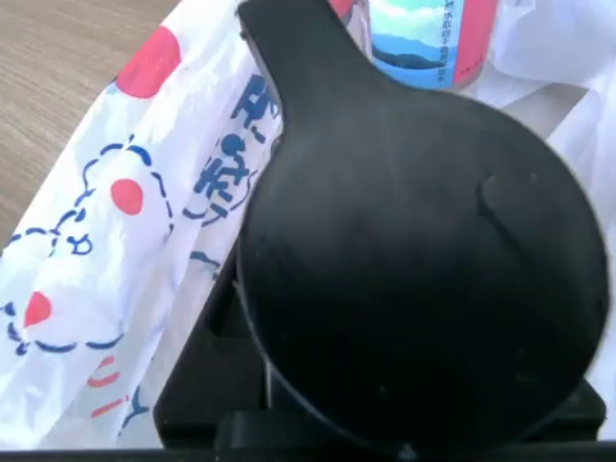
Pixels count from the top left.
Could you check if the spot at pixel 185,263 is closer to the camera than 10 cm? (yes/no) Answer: no
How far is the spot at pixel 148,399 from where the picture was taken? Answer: approx. 18.3 cm
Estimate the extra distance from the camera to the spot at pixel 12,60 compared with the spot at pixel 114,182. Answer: approx. 21.0 cm
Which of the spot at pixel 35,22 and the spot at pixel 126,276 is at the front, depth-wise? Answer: the spot at pixel 126,276
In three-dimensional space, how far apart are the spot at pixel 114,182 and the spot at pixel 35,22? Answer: approx. 32.9 cm
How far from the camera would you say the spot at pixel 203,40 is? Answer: approx. 13.7 cm
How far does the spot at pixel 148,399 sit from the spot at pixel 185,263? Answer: approx. 6.2 cm
